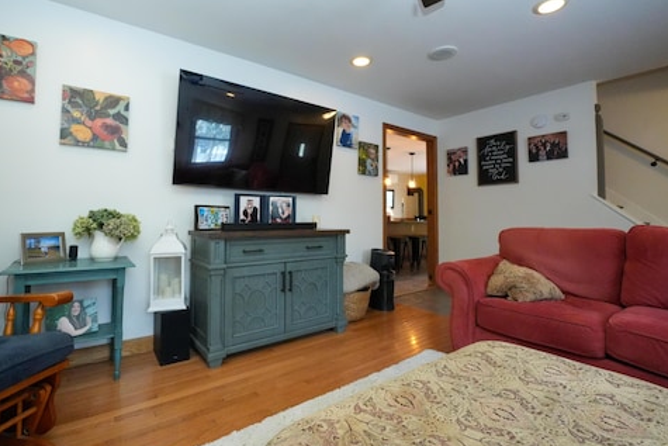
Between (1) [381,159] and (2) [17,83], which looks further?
(1) [381,159]

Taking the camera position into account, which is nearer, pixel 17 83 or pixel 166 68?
pixel 17 83

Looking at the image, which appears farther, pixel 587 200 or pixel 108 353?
pixel 587 200

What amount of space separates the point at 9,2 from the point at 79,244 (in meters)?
1.59

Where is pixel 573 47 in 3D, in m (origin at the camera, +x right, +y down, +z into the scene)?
(1.97, -1.48, 2.66)

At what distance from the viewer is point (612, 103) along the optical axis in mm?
3988

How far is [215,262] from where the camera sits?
2106mm

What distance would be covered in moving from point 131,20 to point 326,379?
2.83 m

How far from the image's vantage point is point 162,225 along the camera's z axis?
2.38 metres

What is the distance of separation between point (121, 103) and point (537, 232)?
3266 millimetres

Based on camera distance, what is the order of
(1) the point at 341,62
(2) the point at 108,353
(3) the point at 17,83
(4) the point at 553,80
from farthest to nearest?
(4) the point at 553,80
(1) the point at 341,62
(2) the point at 108,353
(3) the point at 17,83

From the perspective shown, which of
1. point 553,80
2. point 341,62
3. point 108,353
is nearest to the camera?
point 108,353

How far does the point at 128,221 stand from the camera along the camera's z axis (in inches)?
79.8

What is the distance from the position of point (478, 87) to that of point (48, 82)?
3876 mm

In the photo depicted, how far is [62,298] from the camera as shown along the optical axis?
1427 mm

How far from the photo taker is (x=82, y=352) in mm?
2089

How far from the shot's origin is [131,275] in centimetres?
225

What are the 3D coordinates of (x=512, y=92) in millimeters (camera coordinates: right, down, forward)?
(2019, -1522, 3660)

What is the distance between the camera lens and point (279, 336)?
2445 mm

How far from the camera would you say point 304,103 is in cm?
284

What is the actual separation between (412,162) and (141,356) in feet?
25.1

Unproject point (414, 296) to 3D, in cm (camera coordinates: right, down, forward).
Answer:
(99, 90, 420)

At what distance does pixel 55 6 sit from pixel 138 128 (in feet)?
2.98
